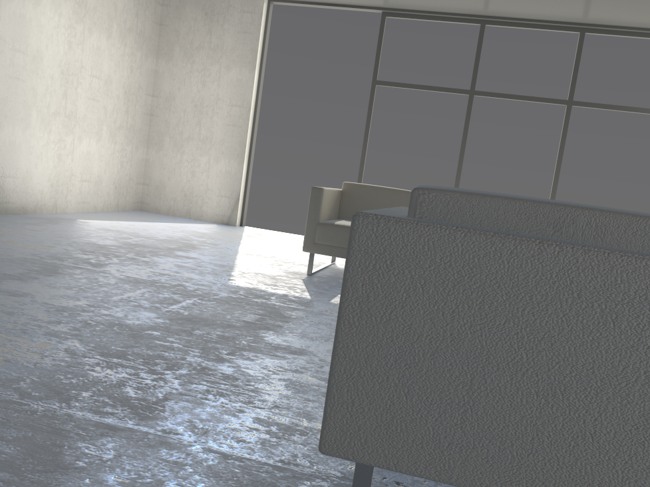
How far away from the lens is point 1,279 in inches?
104

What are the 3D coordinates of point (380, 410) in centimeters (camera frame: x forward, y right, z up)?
(102, 10, -29)

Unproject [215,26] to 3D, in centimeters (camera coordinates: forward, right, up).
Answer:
(645, -120, 237)

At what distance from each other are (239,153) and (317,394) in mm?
5026

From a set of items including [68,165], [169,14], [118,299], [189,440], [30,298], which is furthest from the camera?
[169,14]

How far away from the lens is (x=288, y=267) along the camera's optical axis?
4.18 metres

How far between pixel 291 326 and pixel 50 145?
3715 millimetres

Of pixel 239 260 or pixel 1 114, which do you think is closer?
pixel 239 260

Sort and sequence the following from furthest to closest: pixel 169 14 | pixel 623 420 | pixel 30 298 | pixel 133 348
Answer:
pixel 169 14
pixel 30 298
pixel 133 348
pixel 623 420

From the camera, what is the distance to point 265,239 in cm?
567

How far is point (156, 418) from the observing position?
146cm

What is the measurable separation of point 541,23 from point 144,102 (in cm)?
426

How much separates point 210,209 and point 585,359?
235 inches

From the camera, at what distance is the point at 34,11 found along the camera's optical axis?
4.79m

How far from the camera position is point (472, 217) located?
3.36 ft

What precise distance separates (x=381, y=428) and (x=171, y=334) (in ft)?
4.38

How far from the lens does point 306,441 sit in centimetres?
145

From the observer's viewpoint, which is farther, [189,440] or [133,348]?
[133,348]

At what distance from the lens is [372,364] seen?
1.01 meters

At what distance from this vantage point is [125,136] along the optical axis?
6.31 meters

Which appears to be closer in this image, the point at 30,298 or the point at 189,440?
the point at 189,440

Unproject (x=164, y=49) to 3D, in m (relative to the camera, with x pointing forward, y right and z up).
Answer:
(6.61, -1.79, 2.17)

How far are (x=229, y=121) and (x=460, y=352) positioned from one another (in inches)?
231
